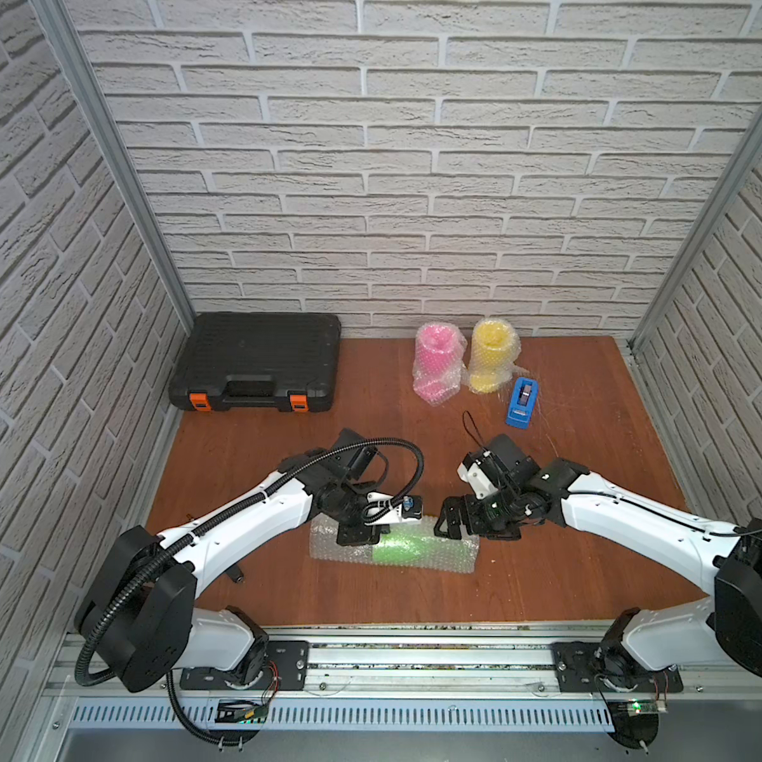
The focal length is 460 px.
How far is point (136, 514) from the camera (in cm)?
97.2
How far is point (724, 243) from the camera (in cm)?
95.4
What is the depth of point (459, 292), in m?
1.155
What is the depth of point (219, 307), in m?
1.190
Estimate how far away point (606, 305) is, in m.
1.183
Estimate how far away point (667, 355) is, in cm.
114.4
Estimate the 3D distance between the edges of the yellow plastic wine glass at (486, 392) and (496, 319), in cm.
18.5
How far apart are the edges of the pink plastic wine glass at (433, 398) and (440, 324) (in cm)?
17.7
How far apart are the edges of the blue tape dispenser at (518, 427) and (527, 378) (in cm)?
12.0
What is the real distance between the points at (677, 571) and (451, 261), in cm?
78.9
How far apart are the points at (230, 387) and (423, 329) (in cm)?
45.4
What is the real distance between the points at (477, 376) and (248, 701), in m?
0.789
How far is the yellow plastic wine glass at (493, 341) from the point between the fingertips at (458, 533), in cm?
44.9
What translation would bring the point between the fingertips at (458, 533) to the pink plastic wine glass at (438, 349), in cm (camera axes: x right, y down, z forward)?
-2.1, -34.2, 15.6
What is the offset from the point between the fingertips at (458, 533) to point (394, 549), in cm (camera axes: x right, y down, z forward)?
-11.3, 2.5, -0.9
